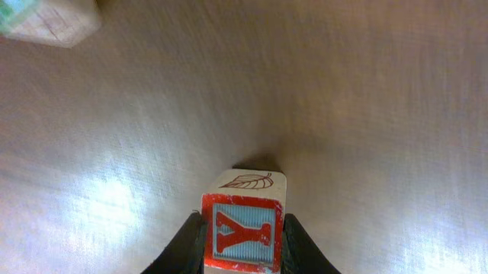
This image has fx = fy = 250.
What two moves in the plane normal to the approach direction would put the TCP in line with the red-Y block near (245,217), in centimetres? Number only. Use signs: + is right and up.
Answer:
[0.1, 1.3]
